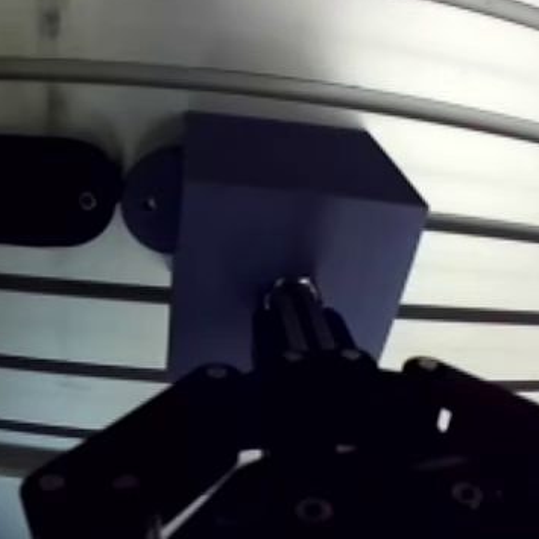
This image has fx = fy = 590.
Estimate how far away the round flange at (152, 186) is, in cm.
24.3
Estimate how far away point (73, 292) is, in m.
0.268
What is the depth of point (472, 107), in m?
0.218
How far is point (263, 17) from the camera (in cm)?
20.2
